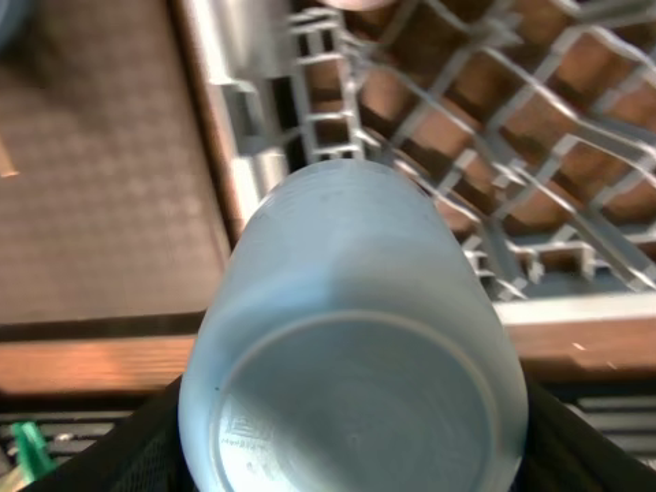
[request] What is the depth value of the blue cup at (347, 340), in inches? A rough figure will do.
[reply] 3 in
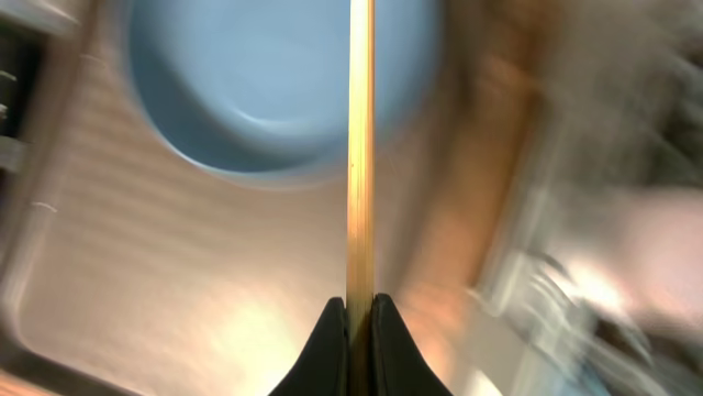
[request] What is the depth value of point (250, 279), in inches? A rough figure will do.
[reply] 11 in
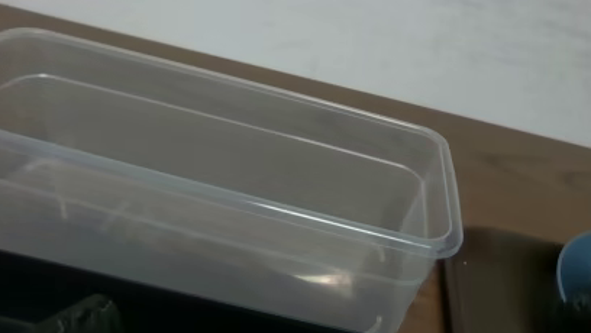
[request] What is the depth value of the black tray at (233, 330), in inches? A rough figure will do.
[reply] 10 in
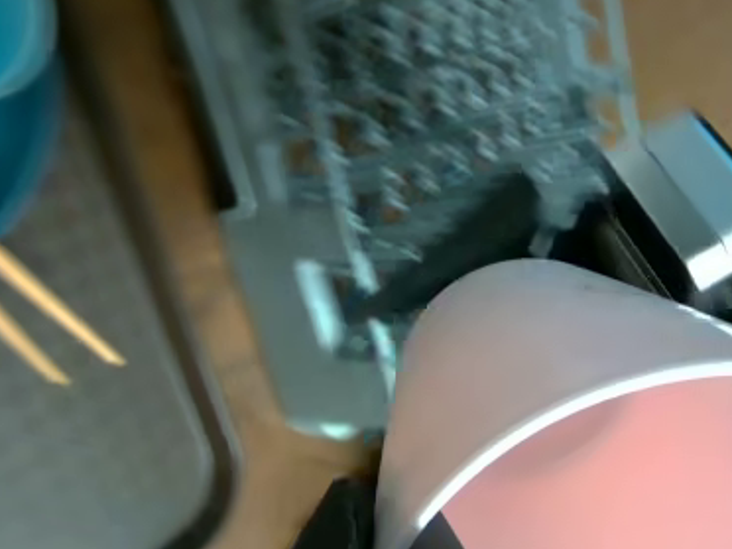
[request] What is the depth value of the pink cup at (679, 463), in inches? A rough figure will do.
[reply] 5 in
